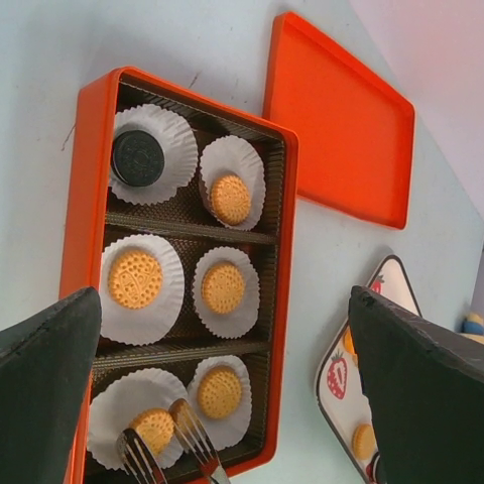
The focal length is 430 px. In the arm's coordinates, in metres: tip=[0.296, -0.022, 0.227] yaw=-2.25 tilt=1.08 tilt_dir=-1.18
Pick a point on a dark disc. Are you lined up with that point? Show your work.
Dark disc: pixel (138, 153)
Where the gripper would land, going straight down: (24, 270)
Gap right in the image ≈ 0.083 m
Gap up in the image ≈ 0.093 m
Image right, in the arm's axes = (cos(yaw), sin(yaw)) = (cos(-2.25), sin(-2.25)) = (-0.628, -0.778)
Image up, in the arm's axes = (-sin(yaw), cos(yaw)) = (0.778, -0.628)
Move = gap right × image right + gap up × image up = 0.083 × (-0.628, -0.778) + 0.093 × (0.778, -0.628) = (0.020, -0.123) m
New position = tip + move = (0.296, -0.022) + (0.020, -0.123) = (0.316, -0.145) m
Length of the move = √(0.020² + (-0.123)²) = 0.125 m
Lined up (within 0.02 m)? 0.125 ≥ 0.02, so no
